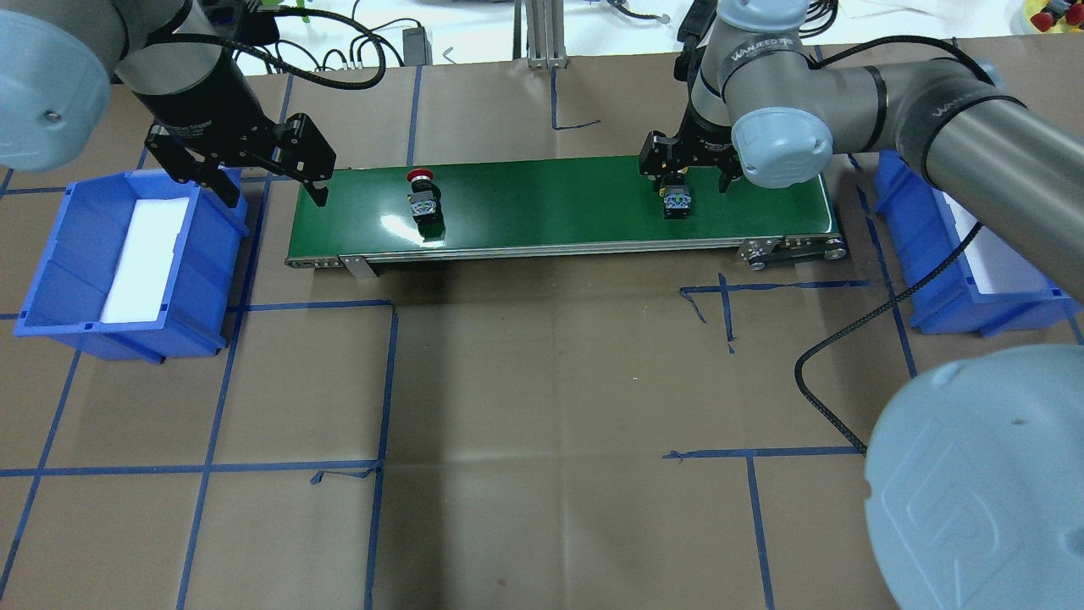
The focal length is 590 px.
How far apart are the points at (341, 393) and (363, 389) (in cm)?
3.2
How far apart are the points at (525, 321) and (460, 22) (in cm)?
73.2
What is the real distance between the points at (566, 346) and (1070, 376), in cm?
66.4
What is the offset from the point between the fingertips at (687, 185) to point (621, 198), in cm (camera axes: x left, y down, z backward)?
8.5, 1.0, -4.9
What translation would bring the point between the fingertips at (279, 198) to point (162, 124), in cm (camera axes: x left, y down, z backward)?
2.9, -3.3, 13.7
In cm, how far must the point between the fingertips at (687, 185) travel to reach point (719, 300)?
17.6
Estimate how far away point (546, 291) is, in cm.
88.9
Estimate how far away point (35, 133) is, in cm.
29.0
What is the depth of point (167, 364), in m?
0.87
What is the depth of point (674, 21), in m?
1.21
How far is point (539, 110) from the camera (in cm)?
103.4
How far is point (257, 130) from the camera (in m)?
0.49
